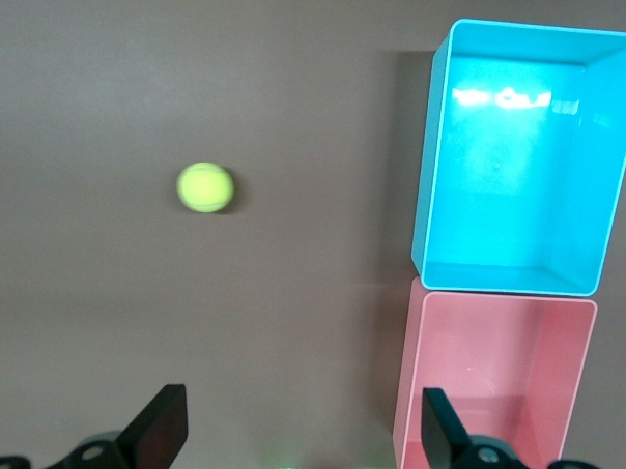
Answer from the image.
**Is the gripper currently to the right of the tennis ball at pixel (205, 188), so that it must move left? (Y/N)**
Y

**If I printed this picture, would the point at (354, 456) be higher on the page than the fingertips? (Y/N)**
N

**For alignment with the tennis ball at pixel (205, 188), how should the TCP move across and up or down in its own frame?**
16 cm to the left / 10 cm up

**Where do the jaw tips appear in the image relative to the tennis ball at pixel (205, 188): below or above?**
below

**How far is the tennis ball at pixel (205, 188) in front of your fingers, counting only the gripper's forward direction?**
38 cm

